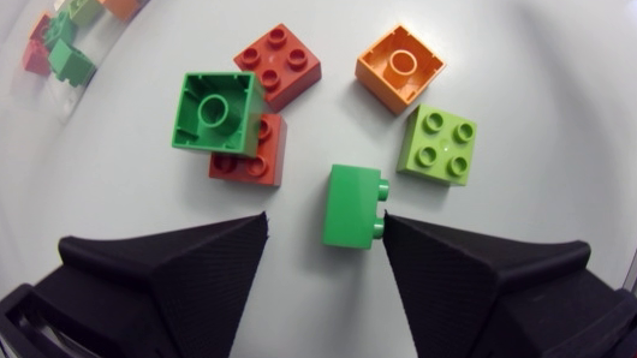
The green brick at (353, 204) measures 2 cm across.
The overall length of the green brick at (353, 204) works out to 3 cm.
The straight-line distance between the lime brick at (439, 144) and the orange brick at (399, 66) is 4 cm.
The green brick at (353, 204) lies at roughly 10 cm from the camera.
